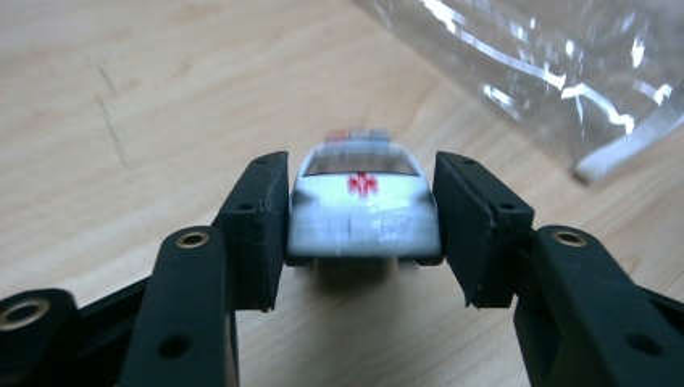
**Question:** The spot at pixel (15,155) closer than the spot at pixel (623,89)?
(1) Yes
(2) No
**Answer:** 1

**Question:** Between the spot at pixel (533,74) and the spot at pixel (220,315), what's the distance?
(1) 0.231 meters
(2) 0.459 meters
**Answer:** 1

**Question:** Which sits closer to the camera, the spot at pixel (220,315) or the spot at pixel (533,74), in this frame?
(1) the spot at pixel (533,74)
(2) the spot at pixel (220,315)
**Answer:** 2

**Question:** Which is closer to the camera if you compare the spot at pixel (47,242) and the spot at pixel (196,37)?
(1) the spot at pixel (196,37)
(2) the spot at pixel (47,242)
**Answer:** 2

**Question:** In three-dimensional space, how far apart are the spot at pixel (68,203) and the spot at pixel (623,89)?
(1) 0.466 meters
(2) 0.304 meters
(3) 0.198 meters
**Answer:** 2

